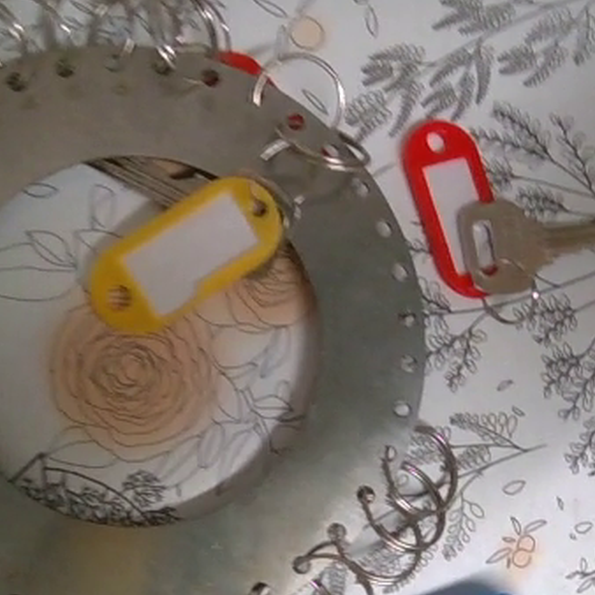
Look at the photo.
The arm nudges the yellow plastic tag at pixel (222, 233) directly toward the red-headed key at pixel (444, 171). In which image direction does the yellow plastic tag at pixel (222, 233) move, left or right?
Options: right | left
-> right
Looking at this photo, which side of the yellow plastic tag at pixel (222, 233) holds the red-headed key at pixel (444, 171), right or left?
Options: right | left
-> right
